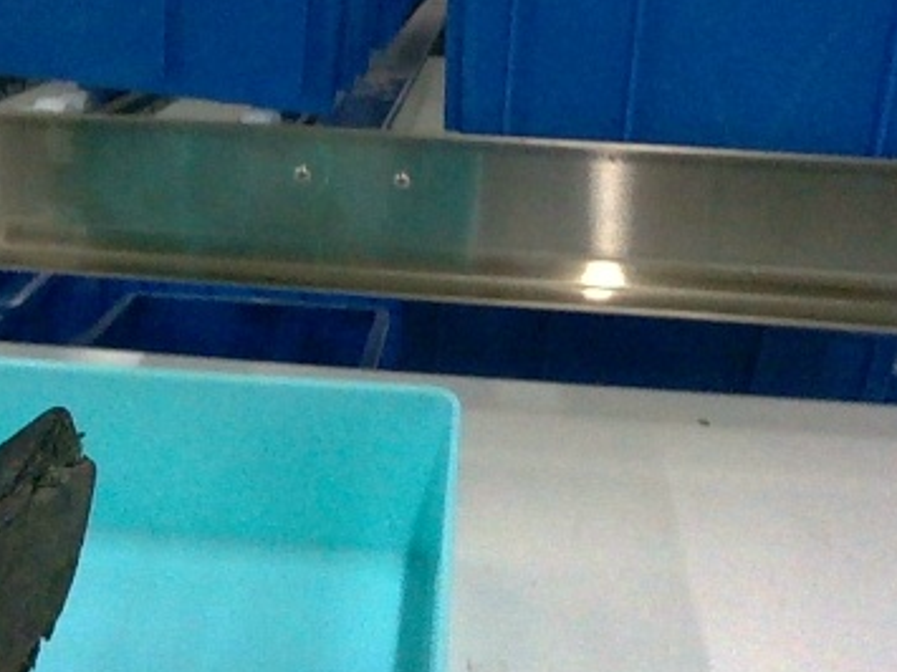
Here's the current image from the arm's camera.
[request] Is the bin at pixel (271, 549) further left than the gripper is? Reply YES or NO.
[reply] YES
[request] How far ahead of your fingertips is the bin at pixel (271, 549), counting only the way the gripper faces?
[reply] 0.274 m
